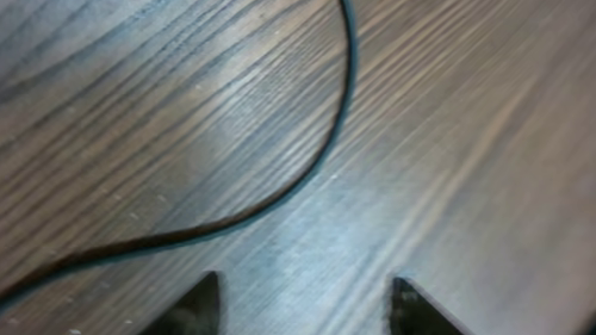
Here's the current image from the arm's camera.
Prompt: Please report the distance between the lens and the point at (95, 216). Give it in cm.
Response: 15.7 cm

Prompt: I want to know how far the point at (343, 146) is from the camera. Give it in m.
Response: 0.188 m

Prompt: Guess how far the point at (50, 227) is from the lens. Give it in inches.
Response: 6.0 in

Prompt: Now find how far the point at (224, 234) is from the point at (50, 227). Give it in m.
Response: 0.067 m

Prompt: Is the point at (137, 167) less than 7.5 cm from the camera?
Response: No

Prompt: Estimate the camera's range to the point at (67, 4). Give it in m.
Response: 0.138 m

